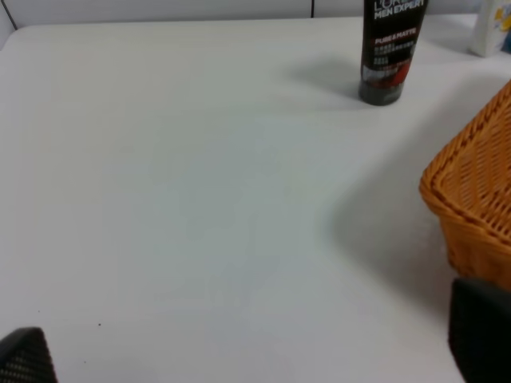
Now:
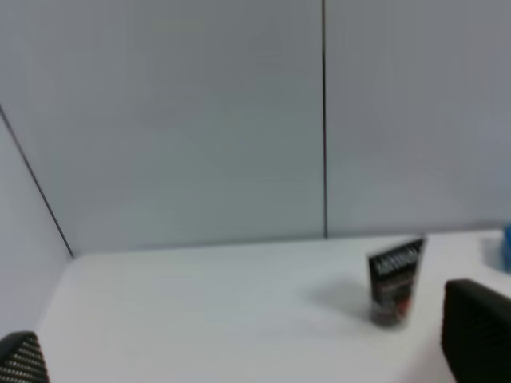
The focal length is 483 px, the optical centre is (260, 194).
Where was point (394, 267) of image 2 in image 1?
[392, 11]
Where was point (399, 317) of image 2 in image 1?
[392, 87]
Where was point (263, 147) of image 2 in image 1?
out of view
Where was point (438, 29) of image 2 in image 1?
out of view
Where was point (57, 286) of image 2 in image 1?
[1, 56]
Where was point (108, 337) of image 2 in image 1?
[61, 104]
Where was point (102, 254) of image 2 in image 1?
[52, 28]
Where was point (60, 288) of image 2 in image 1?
[3, 58]
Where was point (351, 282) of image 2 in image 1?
[339, 61]
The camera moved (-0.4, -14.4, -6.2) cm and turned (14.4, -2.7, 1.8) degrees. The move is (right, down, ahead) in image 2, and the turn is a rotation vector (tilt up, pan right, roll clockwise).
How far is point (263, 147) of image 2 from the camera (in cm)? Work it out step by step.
In image 1: out of view, so can't triangulate
Depth ≈ 68.9 cm
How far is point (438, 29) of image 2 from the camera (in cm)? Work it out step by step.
In image 1: out of view, so can't triangulate
Depth ≈ 58.7 cm
